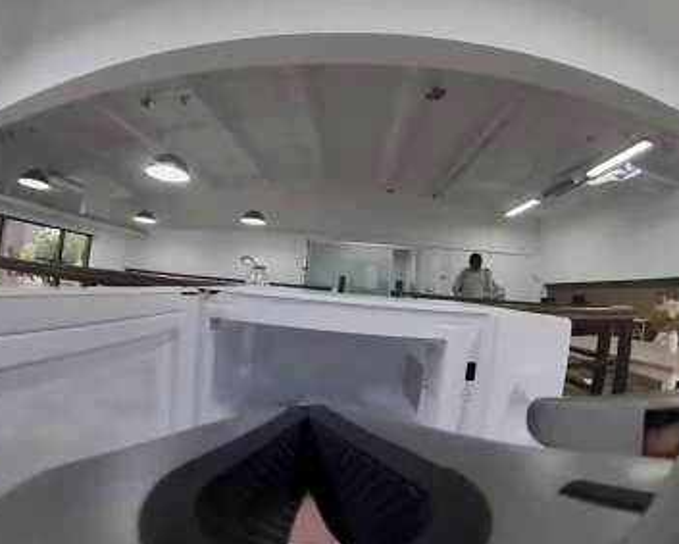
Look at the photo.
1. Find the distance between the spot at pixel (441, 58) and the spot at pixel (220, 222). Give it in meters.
roughly 3.654 m
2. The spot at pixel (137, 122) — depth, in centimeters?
roughly 249.7 cm
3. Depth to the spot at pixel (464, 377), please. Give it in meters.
roughly 0.316 m
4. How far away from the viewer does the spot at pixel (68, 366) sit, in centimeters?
roughly 13.0 cm
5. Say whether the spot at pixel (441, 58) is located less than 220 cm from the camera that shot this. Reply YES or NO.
YES
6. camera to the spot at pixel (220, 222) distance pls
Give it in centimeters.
roughly 401.2 cm
